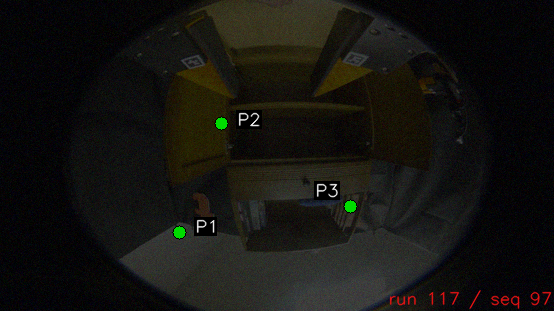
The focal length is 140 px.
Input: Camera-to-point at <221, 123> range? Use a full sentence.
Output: The point at <221, 123> sits 40.8 cm from the camera.
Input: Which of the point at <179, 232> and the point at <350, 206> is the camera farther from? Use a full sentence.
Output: Between the point at <179, 232> and the point at <350, 206>, the more distant from the lens is the point at <179, 232>.
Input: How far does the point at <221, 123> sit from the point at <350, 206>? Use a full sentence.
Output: The actual distance between the point at <350, 206> and the point at <221, 123> is close to 71.8 cm.
